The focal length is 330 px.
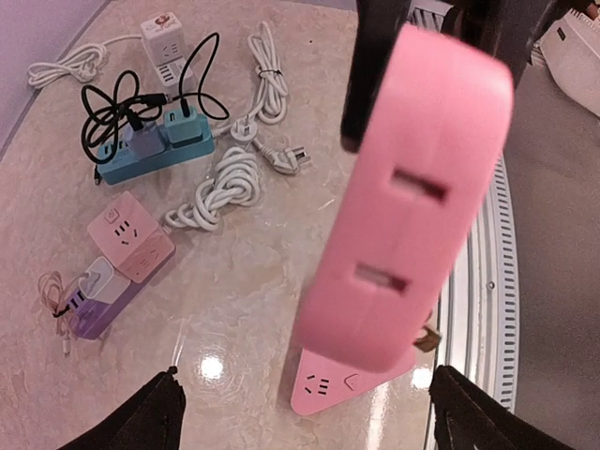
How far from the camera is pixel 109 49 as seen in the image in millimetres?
499

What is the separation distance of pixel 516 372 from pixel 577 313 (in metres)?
0.163

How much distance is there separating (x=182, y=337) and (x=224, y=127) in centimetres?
27.2

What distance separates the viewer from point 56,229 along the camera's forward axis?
366 millimetres

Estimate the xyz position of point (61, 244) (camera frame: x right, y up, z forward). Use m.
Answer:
(-0.317, -0.025, 0.359)

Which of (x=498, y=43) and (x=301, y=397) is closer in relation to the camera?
(x=498, y=43)

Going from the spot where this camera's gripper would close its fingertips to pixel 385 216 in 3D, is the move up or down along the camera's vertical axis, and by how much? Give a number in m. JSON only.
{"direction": "up", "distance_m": 0.052}

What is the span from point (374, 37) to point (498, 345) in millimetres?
428

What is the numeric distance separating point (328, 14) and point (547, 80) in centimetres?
53.6

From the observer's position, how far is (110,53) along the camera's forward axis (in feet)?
1.620

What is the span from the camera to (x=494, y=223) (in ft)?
1.373

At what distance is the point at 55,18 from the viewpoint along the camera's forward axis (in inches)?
17.82

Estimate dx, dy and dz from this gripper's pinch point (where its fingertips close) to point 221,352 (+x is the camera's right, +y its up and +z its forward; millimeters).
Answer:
(-87, -87, 240)

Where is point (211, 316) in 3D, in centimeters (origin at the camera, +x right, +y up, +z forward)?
(-9.9, -10.0, 34.8)

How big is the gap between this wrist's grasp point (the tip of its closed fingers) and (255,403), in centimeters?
26.7

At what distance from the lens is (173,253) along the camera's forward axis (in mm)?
367

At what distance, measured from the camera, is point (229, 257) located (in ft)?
1.230

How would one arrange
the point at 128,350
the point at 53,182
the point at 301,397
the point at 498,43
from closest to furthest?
the point at 498,43, the point at 301,397, the point at 128,350, the point at 53,182

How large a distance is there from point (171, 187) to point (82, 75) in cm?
30.0

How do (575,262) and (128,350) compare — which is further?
(575,262)

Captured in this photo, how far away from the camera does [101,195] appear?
38.9 cm

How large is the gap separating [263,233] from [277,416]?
20.9 centimetres

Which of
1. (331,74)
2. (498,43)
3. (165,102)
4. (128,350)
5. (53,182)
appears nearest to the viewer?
(498,43)

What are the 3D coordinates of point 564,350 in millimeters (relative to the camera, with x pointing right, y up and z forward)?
(387, -183, 354)

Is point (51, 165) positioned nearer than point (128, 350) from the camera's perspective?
No

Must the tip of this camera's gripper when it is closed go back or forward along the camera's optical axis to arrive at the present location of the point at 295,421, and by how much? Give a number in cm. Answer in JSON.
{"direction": "forward", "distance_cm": 21.8}

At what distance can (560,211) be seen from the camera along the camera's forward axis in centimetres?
44.1
